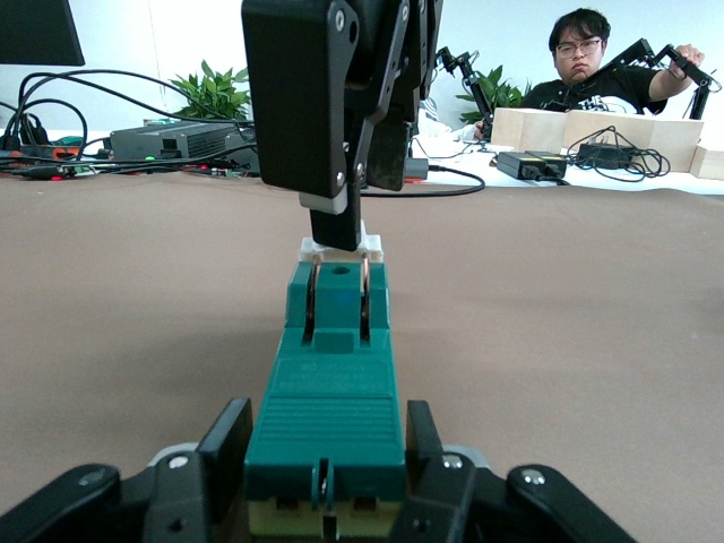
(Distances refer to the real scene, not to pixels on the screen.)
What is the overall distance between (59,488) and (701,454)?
0.20m

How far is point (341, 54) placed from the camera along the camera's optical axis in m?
0.14

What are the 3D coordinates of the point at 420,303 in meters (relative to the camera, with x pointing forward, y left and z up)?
(0.269, -0.034, -0.017)

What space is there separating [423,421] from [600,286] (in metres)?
0.22

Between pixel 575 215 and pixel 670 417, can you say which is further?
pixel 575 215

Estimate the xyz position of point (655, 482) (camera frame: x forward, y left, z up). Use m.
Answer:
(0.147, -0.098, -0.070)

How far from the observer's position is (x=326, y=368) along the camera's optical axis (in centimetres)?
15.1

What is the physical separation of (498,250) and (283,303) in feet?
0.62

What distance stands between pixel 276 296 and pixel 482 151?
0.84m

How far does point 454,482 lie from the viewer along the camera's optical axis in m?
0.11

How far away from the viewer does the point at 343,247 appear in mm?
204

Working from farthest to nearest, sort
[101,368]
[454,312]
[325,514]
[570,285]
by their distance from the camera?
[570,285], [454,312], [101,368], [325,514]

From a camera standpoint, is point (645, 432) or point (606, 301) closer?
point (645, 432)

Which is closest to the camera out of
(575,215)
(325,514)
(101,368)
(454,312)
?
(325,514)

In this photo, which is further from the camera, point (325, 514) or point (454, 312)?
point (454, 312)

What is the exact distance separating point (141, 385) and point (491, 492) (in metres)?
0.15

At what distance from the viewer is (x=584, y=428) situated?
0.17 m

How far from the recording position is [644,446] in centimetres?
16.2

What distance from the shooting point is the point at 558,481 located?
0.10 m

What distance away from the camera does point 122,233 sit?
1.244 feet

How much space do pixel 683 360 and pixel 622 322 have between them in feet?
0.13

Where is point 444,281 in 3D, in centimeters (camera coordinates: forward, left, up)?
(30.1, -5.4, -0.3)

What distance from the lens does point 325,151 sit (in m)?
0.15
